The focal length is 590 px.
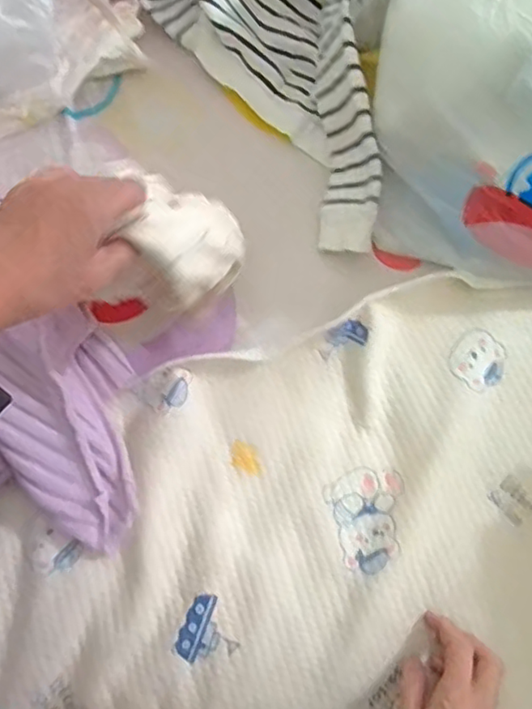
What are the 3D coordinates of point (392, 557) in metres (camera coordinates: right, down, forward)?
(0.110, 0.174, 0.508)

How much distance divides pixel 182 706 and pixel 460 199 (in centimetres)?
48.5

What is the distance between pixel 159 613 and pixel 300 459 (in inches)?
6.76

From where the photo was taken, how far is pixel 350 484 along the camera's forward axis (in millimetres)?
537

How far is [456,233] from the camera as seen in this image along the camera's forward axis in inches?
21.64

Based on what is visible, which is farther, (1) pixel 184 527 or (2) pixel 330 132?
(2) pixel 330 132

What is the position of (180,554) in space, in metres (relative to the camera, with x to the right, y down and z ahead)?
(-0.069, 0.166, 0.510)

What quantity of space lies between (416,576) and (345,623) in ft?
0.236

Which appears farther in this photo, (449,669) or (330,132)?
(330,132)

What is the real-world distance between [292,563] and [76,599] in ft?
0.586

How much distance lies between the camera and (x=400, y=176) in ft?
1.781

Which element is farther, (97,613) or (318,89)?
(318,89)

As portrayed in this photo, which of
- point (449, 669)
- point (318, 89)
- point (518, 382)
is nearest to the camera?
point (449, 669)

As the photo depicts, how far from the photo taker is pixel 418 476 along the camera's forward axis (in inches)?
20.83

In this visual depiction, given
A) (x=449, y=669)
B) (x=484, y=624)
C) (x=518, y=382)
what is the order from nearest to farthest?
1. (x=449, y=669)
2. (x=484, y=624)
3. (x=518, y=382)

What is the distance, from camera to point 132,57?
672 millimetres

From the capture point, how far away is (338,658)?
489mm

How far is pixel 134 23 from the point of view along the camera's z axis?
2.152ft

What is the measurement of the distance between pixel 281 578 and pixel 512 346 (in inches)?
11.95

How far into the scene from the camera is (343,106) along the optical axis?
1.938ft

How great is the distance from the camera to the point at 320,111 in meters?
0.628

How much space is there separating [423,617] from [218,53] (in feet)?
1.982

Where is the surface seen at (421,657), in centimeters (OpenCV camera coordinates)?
(13.1, 25.3, 49.6)
